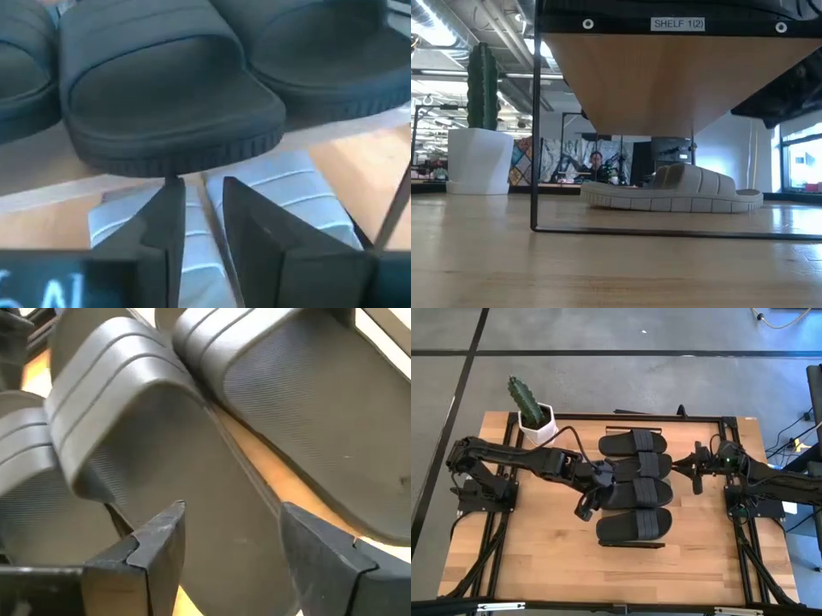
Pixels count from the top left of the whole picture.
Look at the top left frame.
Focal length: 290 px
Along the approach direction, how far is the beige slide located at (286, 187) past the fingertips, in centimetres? Roughly 10.7 centimetres ahead of the tips.
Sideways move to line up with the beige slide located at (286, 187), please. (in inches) 2.9 inches right, approximately.
